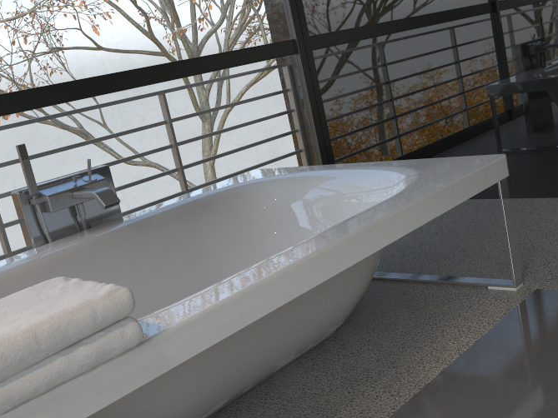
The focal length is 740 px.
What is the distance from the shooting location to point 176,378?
1.91 m

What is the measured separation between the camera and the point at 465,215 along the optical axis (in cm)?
385

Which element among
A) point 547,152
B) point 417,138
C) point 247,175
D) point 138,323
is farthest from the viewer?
point 417,138

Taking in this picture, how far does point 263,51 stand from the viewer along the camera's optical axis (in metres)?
4.43

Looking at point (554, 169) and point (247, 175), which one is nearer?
point (247, 175)

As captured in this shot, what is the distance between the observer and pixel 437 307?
269cm

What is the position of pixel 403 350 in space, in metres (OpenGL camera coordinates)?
(0.41, -0.46, -2.41)

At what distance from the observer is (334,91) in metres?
4.60

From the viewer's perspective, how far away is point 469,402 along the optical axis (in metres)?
1.99

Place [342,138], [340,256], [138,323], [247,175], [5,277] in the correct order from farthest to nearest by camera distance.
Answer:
1. [342,138]
2. [247,175]
3. [5,277]
4. [340,256]
5. [138,323]

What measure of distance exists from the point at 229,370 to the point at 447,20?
257 cm

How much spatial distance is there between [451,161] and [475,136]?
55.5 inches

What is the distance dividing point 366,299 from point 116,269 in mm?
972

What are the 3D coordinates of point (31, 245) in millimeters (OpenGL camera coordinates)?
(-924, -135, -2840)

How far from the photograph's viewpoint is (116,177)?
17.0ft

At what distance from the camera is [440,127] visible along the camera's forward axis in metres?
4.14

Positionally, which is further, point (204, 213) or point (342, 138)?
point (342, 138)

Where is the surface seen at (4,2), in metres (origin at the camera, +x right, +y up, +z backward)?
(-1.74, 1.32, -4.82)

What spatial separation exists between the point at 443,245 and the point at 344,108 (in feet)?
4.78

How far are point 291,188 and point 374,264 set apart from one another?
2.41ft

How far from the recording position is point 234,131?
6054 mm

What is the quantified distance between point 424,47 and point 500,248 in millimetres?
1391
